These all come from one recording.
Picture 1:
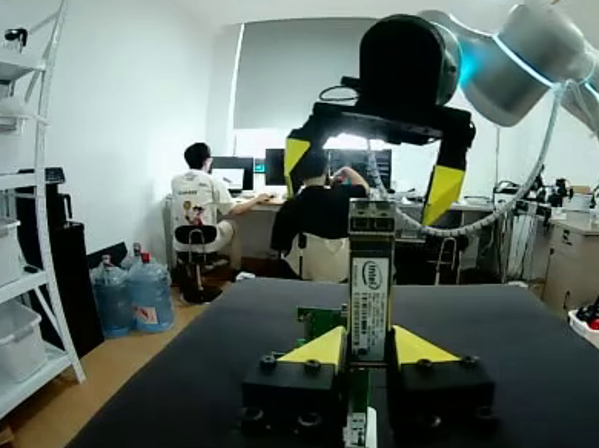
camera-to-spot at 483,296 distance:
0.60 m
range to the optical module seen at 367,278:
0.12 m
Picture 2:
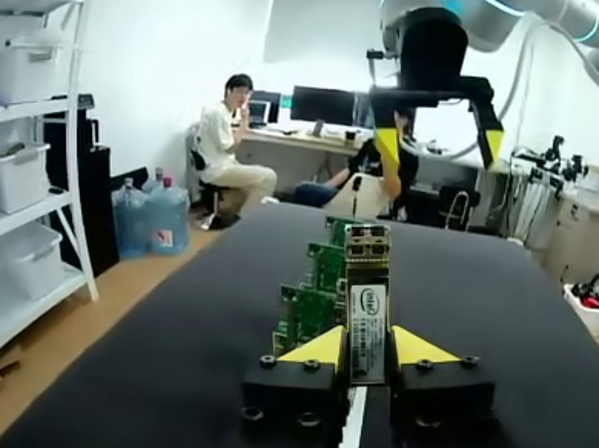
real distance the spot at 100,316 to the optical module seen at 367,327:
1.68 m
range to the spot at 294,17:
2.84 m
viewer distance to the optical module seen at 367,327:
0.10 m
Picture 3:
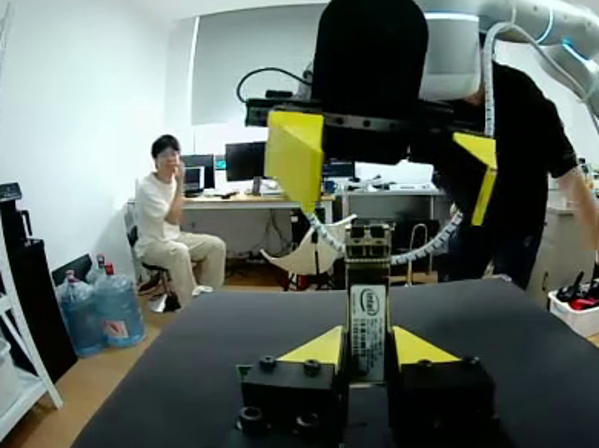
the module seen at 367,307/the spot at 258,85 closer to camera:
the module seen at 367,307
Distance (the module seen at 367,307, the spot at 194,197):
2.87 m
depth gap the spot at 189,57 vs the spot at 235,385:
2.55 m
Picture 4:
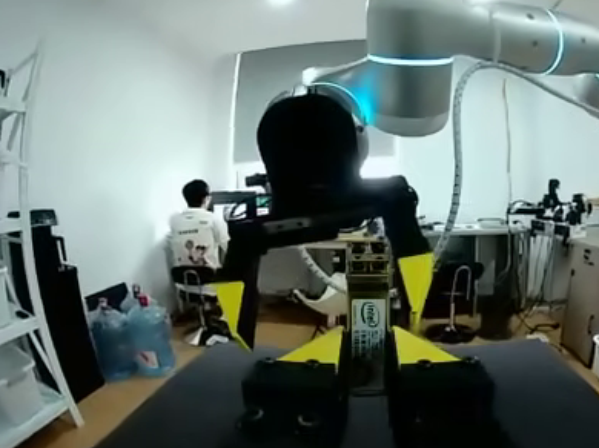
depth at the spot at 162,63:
2.46 m
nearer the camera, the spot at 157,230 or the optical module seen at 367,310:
the optical module seen at 367,310
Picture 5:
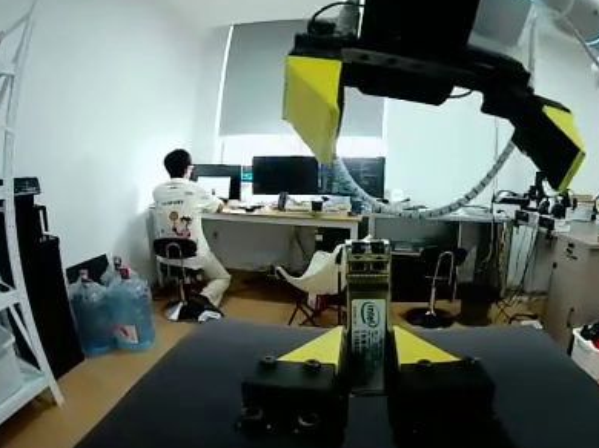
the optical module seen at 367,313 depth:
0.10 m
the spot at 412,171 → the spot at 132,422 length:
2.76 m
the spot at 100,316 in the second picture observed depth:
1.36 m
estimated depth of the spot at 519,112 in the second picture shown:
2.34 m
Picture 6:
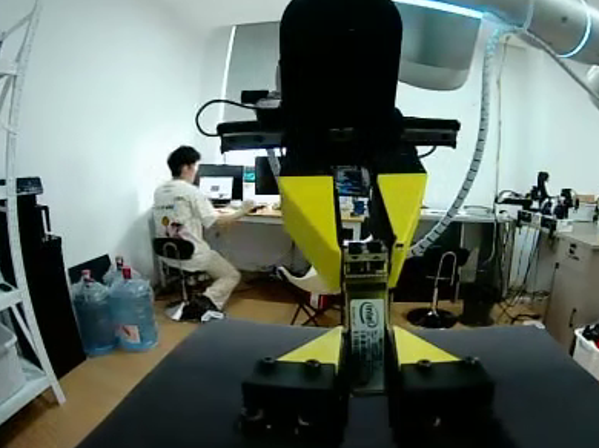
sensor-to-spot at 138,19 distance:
2.01 m
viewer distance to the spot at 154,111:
2.51 m
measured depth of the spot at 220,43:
2.98 m
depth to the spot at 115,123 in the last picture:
2.09 m
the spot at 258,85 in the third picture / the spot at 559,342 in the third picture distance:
3.03 m
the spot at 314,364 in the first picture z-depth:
0.09 m
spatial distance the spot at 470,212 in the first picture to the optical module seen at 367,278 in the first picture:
2.71 m
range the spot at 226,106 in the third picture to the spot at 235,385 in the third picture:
2.98 m
